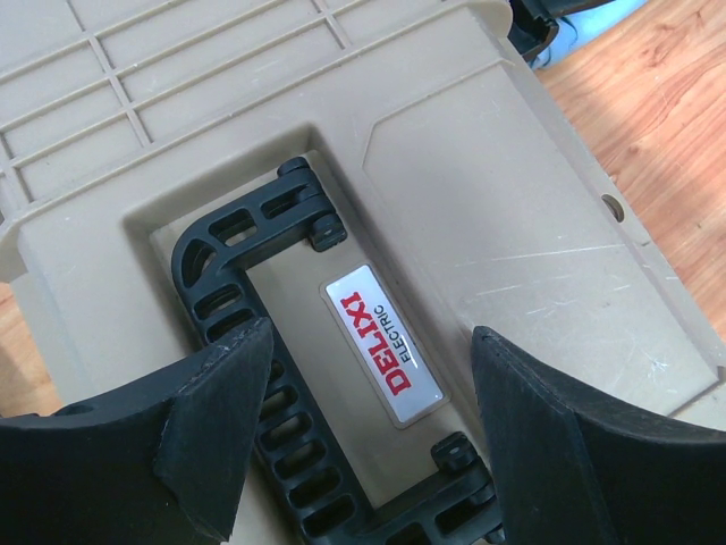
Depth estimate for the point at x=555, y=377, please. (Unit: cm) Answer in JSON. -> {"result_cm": 9.8}
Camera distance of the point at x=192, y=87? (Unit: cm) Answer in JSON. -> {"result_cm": 16.2}
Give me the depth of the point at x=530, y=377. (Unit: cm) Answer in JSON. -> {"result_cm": 9.7}
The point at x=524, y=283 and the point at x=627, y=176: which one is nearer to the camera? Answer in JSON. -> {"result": "point at x=524, y=283"}
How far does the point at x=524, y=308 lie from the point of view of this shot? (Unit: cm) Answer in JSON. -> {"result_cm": 14.8}
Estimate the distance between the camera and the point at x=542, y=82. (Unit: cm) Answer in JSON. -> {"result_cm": 41.1}
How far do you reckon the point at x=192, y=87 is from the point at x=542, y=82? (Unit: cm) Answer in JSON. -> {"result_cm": 35.5}
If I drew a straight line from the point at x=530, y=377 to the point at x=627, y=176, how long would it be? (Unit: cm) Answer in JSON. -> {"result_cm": 37.7}
